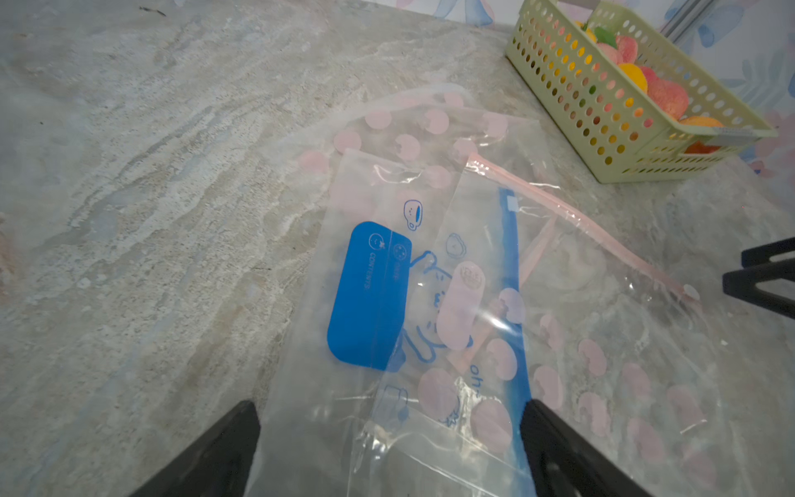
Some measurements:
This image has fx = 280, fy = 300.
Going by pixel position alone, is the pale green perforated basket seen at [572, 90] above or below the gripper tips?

Above

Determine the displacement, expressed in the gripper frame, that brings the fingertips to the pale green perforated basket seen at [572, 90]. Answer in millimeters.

Right by 226 mm, up by 100 mm, forward by 334 mm

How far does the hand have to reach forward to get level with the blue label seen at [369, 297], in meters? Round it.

Approx. 0.09 m

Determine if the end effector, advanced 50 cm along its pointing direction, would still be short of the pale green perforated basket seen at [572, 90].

No

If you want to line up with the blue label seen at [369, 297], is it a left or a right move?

Left

